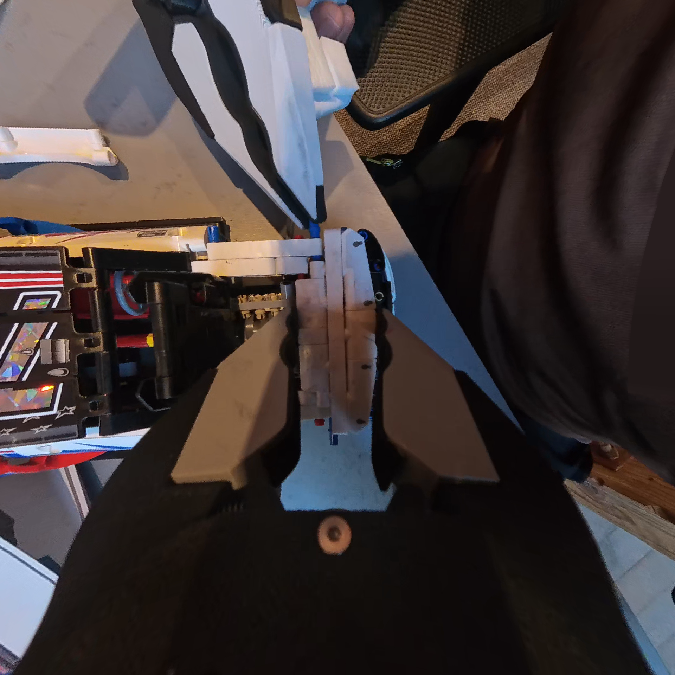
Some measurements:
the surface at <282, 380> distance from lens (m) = 0.088
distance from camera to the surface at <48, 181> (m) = 0.169
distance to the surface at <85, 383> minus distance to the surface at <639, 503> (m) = -0.563
